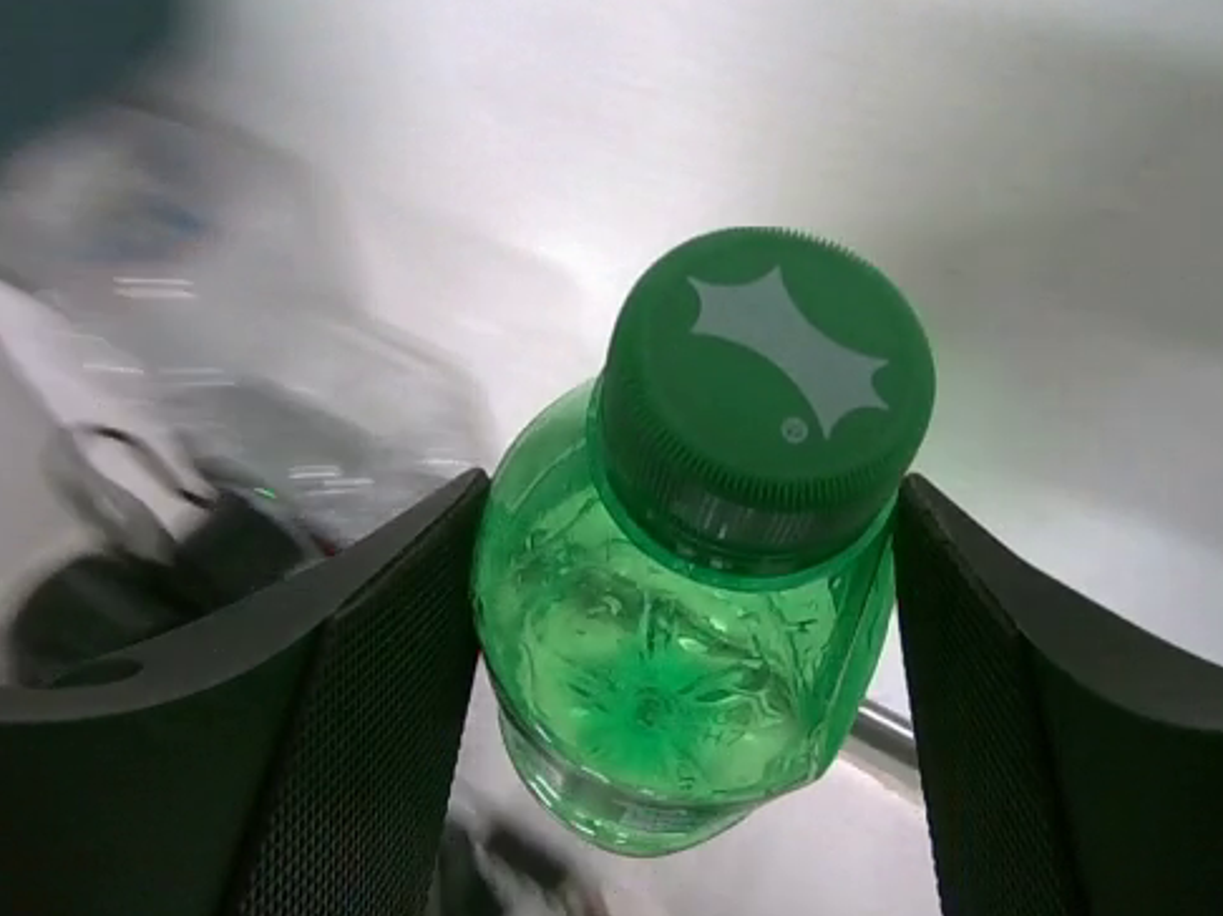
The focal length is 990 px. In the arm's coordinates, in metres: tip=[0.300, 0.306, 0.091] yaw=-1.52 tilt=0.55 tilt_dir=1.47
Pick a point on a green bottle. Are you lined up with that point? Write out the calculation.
Green bottle: at (675, 645)
Going straight down, the gripper lands at: (912, 224)
Offset right in the picture ≈ 0.019 m, after correcting for the viewing angle (in raw pixels, the point is left of the landing spot)
Offset up in the picture ≈ 0.022 m, after correcting for the viewing angle (in raw pixels, the point is below the landing spot)
Picture right, in the arm's axes = (cos(yaw), sin(yaw)) = (cos(-1.52), sin(-1.52)) = (0.051, -0.999)
Picture up, in the arm's axes = (-sin(yaw), cos(yaw)) = (0.999, 0.051)
Move = offset right × picture right + offset up × picture up = 0.019 × (0.051, -0.999) + 0.022 × (0.999, 0.051) = (0.023, -0.018) m
Goal = tip + move = (0.300, 0.306) + (0.023, -0.018) = (0.323, 0.288) m
Distance to move = √(0.023² + (-0.018)²) = 0.029 m
Lined up (within 0.02 m)? 0.029 ≥ 0.02, so no
